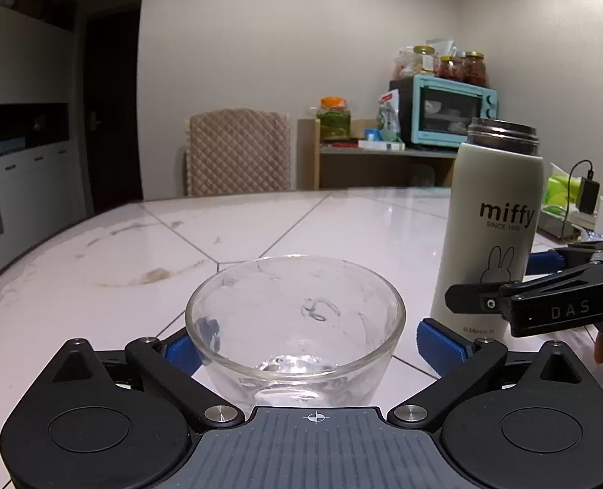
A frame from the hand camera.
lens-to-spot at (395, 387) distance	18.7 cm
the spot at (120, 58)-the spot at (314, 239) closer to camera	the spot at (314, 239)
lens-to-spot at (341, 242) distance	41.5 cm
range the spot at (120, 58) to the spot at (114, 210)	261.9 cm
